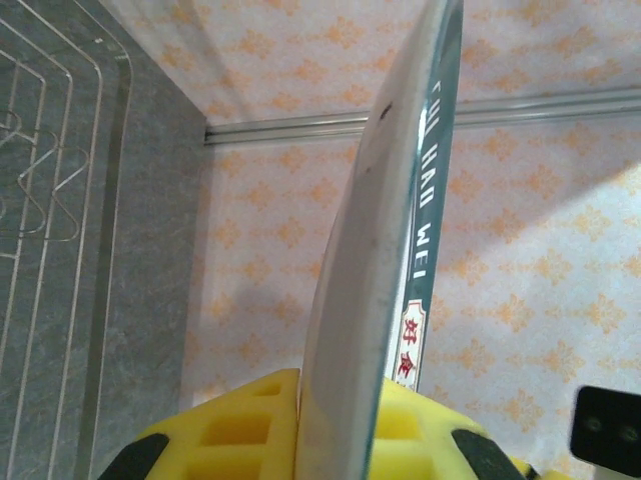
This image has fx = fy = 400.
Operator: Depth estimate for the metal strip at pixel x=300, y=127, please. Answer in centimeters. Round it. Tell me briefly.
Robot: 73cm.
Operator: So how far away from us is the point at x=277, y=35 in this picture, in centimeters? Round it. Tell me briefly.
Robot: Roughly 53cm.
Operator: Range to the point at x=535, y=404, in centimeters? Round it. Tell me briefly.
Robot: Its depth is about 58cm.
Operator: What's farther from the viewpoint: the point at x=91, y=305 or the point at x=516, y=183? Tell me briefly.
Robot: Farther: the point at x=516, y=183
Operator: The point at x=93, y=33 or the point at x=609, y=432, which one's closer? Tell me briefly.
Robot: The nearer one is the point at x=609, y=432.
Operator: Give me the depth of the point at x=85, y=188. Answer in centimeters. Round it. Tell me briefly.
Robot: The depth is 45cm.
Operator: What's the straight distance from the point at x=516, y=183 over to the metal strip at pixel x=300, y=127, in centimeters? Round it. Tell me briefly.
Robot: About 39cm.
